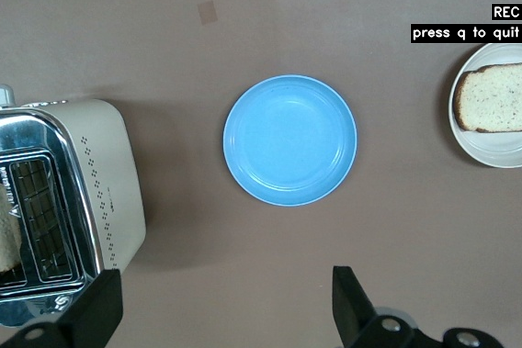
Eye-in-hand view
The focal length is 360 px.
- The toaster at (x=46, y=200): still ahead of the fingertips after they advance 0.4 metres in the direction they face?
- nope
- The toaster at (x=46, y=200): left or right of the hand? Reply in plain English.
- Left!
